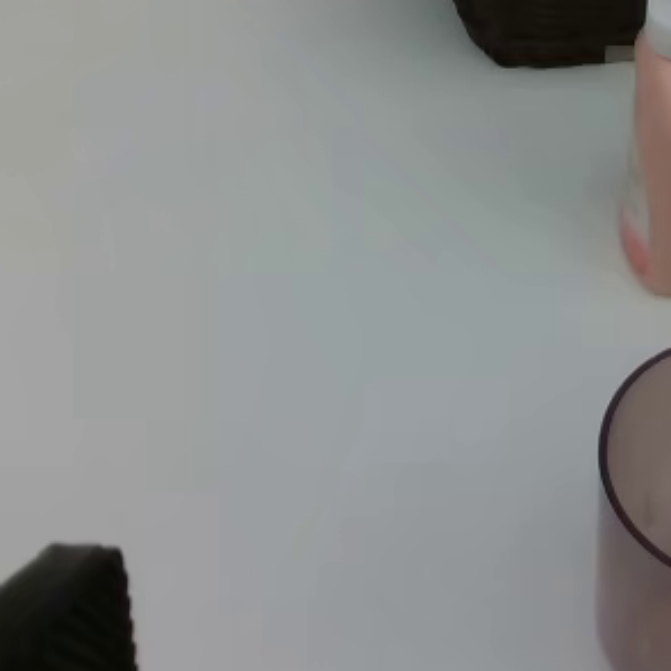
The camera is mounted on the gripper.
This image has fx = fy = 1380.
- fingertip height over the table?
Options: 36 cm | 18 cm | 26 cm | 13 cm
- 26 cm
